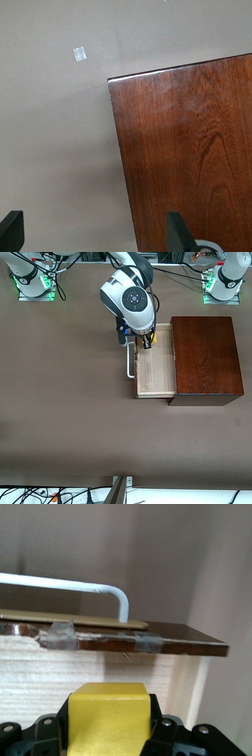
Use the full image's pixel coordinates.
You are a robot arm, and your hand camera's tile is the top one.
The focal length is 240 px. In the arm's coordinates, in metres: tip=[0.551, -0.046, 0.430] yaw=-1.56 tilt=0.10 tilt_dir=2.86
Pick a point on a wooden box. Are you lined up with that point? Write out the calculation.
Wooden box: at (199, 161)
Spot straight below the gripper: (111, 118)
Offset right in the picture ≈ 0.148 m
Offset up in the picture ≈ -0.042 m
Picture right, in the arm's axes = (cos(yaw), sin(yaw)) = (cos(-1.56), sin(-1.56)) = (0.011, -1.000)
Picture up, in the arm's axes = (-sin(yaw), cos(yaw)) = (1.000, 0.011)
Move = offset right × picture right + offset up × picture up = 0.148 × (0.011, -1.000) + (-0.042) × (1.000, 0.011) = (-0.040, -0.148) m
New position = tip + move = (0.551, -0.046) + (-0.040, -0.148) = (0.511, -0.194) m
Length of the move = √((-0.040)² + (-0.148)²) = 0.153 m
Lined up (within 0.02 m)? 0.153 ≥ 0.02, so no
